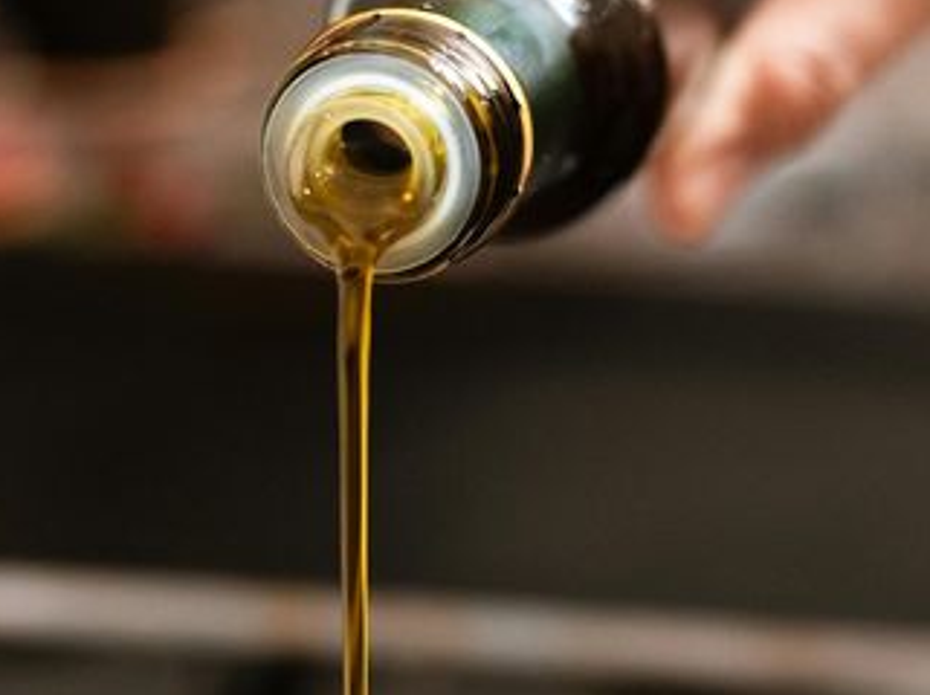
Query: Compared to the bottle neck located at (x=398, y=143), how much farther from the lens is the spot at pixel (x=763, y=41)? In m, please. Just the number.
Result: 0.113
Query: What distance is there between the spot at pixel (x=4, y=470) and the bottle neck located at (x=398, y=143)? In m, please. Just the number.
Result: 0.395
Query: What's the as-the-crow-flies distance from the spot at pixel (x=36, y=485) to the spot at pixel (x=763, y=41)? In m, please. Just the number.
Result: 0.310
